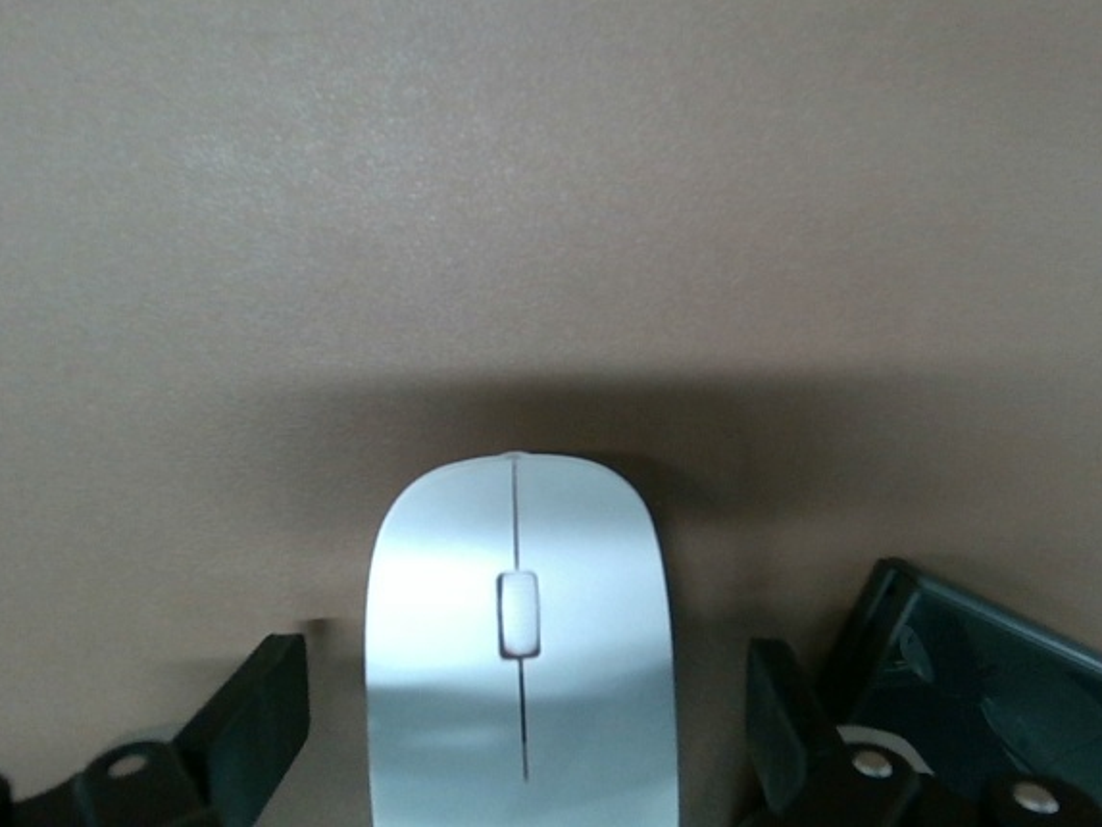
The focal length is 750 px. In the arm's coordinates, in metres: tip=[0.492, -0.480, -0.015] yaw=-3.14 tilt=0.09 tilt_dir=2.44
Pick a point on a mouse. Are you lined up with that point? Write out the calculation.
Mouse: at (520, 691)
Going straight down, the gripper lands at: (528, 655)
Error right in the picture: about -0.001 m
Error up in the picture: about 0.011 m (measured parallel to the ground, though from here the point appears below the landing spot)
Picture right, in the arm's axes = (cos(yaw), sin(yaw)) = (cos(-3.14), sin(-3.14)) = (-1.000, -0.002)
Picture up, in the arm's axes = (-sin(yaw), cos(yaw)) = (0.002, -1.000)
Move = error right * picture right + error up * picture up = -0.001 * (-1.000, -0.002) + 0.011 * (0.002, -1.000) = (0.001, -0.011) m
Goal = tip + move = (0.492, -0.480) + (0.001, -0.011) = (0.493, -0.491) m
Distance to move = sqrt(0.001^2 + (-0.011)^2) = 0.011 m
Lined up (within 0.02 m)? 0.011 < 0.02, so yes
